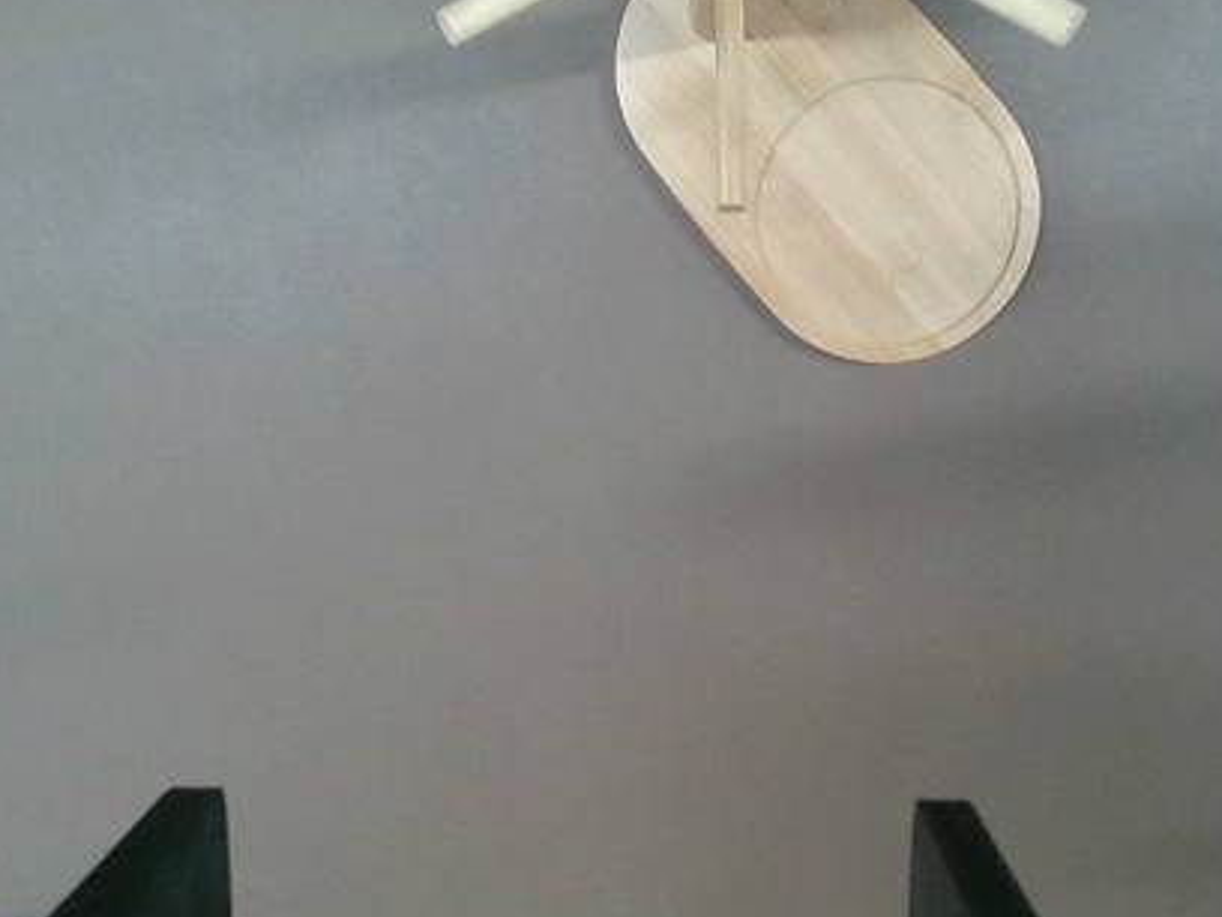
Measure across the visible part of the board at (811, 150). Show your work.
Real size ≈ 13.5 cm
Edges: (711, 238), (942, 38)
Apparent size = √((942 - 711)² + (238 - 38)²) = 306 px
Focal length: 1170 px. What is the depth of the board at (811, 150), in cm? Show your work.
Distance from the camera = focal length × real size / apparent size = 1170 × 13.5 / 306 = 51.6 cm
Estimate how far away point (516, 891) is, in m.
0.599
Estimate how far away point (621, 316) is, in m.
0.546
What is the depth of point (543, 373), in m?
0.551
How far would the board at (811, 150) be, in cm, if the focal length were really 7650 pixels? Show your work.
Distance from the camera = focal length × real size / apparent size = 7650 × 13.5 / 306 = 337.5 cm
